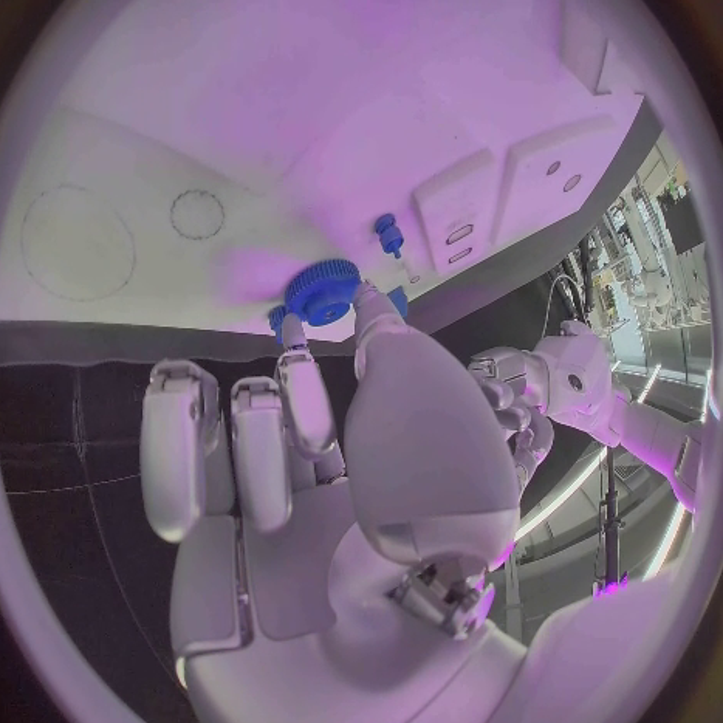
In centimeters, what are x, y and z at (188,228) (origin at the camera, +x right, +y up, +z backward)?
(-7.3, 4.6, -6.2)

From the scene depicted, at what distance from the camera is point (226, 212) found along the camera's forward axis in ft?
0.222

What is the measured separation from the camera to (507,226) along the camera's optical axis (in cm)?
15.1

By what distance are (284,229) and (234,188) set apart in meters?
0.034

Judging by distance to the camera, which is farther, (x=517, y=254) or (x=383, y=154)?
(x=517, y=254)

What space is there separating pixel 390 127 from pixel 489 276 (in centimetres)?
32.1

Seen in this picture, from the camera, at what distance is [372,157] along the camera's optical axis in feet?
0.240

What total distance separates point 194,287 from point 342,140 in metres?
0.100

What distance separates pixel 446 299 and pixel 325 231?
0.285 m

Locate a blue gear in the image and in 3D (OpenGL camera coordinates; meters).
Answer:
(321, 287), at (-0.027, 0.040, -0.135)

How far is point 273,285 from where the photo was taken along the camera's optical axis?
12.9 cm

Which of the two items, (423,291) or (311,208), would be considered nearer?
(311,208)

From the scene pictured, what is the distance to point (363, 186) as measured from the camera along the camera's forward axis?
0.087 m

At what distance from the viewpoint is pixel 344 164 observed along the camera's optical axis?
73 millimetres

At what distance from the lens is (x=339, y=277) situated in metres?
0.136

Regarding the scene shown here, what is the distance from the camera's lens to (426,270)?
0.655ft

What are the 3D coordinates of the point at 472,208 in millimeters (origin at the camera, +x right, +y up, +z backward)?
(77, 83, -117)

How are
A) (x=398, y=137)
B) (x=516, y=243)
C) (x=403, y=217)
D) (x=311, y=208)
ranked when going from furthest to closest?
1. (x=516, y=243)
2. (x=403, y=217)
3. (x=311, y=208)
4. (x=398, y=137)
